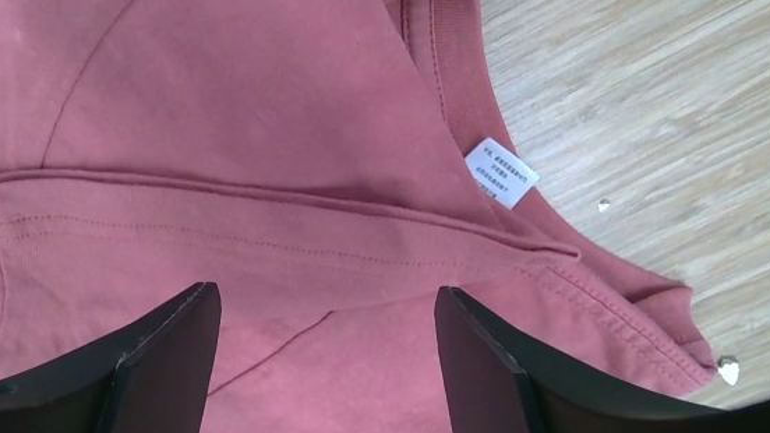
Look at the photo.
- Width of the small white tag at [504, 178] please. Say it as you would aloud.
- Sixteen millimetres
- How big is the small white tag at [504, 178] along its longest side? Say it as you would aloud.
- Twenty-five millimetres
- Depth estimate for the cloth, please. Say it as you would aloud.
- One hundred eighty-seven millimetres
